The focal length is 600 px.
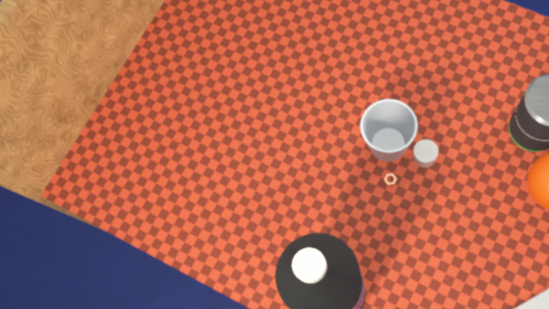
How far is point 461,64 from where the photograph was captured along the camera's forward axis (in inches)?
35.67

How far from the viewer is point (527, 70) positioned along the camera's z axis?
0.886m

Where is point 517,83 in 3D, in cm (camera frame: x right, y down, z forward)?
(36.3, -10.6, 88.2)

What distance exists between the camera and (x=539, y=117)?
29.50 inches

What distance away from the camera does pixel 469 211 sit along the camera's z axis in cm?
83.5

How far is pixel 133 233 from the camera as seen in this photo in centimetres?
90.9

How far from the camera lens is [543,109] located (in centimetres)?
75.2

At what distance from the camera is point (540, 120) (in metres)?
0.750

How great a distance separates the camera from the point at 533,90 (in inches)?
29.99

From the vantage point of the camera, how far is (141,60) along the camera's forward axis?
99.8 centimetres
